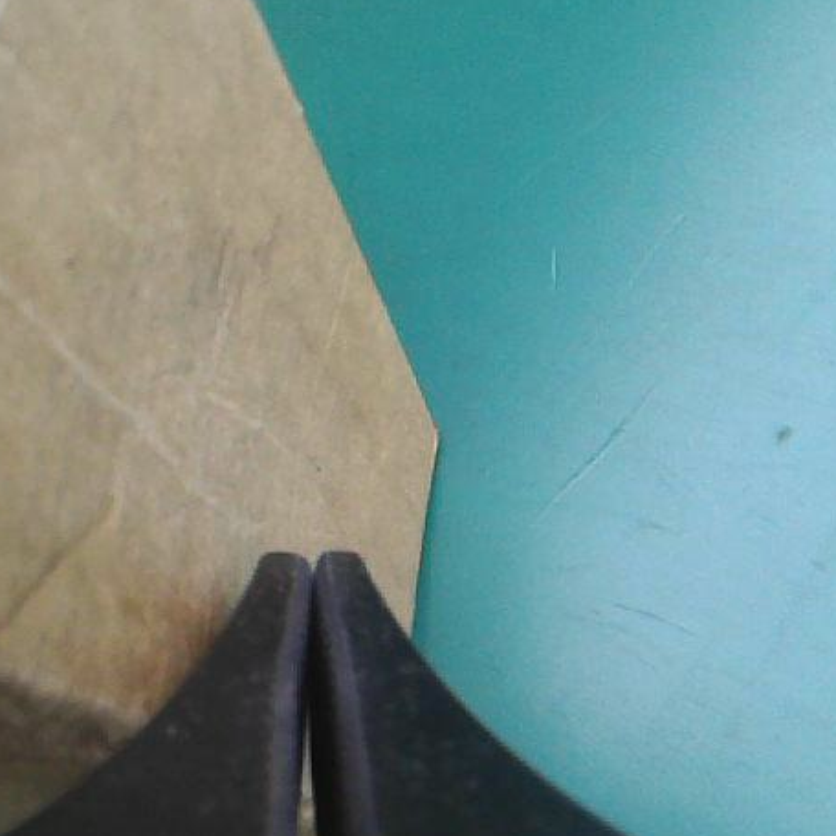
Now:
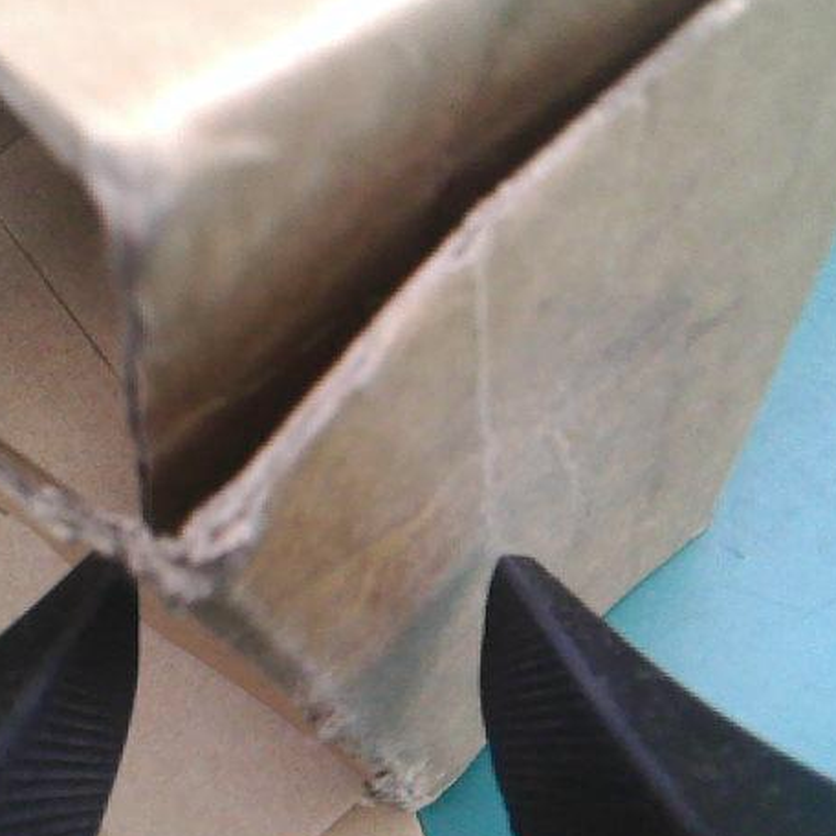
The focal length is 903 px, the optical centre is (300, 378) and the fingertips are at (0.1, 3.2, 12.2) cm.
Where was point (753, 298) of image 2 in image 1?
[288, 211]
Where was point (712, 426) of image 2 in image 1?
[357, 341]
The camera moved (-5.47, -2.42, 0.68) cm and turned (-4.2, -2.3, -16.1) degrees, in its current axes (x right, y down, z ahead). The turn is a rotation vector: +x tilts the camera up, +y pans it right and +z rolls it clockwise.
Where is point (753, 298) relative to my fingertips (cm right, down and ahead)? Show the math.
Same point in image 1: (288, 211)
Lens distortion: small
With the camera's turn undone = (288, 211) rotated by (4.2, 2.3, 16.1) degrees = (381, 150)
Parallax in x = 381 − 753 = -372 px
Pixels from centre = 381 − 300 = 81 px
Depth = (focal length × move right − pixels from centre × move ahead) / parallax = (903 × (-5.47) − 81 × 0.68) / (-372) = (-4939.41 − 55.08) / (-372) = -4994.49 / (-372) = 13.4 cm
Right of the camera = (x − centre x) × depth / focal length = (753 − 300) × 13.4 / 903 = 6.7 cm
Down from the camera = (y − centre y) × depth / focal length = (298 − 378) × 13.4 / 903 = -1.2 cm
From the fingertips = (right, down, depth) − fingertips = (6.7, -1.2, 13.4) − (0.1, 3.2, 12.2) = (6.6, -4.4, 1.2) cm
Between the fingers? no
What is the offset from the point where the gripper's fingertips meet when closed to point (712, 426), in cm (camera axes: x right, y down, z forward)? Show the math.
Same point in image 1: (357, 341)
Lens distortion: small
With the camera's turn undone = (357, 341) rotated by (4.2, 2.3, 16.1) degrees = (411, 298)
Parallax in x = 411 − 712 = -301 px
Pixels from centre = 411 − 300 = 111 px
Depth = (focal length × move right − pixels from centre × move ahead) / parallax = (903 × (-5.47) − 111 × 0.68) / (-301) = (-4939.41 − 75.48) / (-301) = -5014.89 / (-301) = 16.7 cm
Right of the camera = (x − centre x) × depth / focal length = (712 − 300) × 16.7 / 903 = 7.6 cm
Down from the camera = (y − centre y) × depth / focal length = (426 − 378) × 16.7 / 903 = 0.9 cm
From the fingertips = (right, down, depth) − fingertips = (7.6, 0.9, 16.7) − (0.1, 3.2, 12.2) = (7.5, -2.3, 4.5) cm
Between the fingers? no
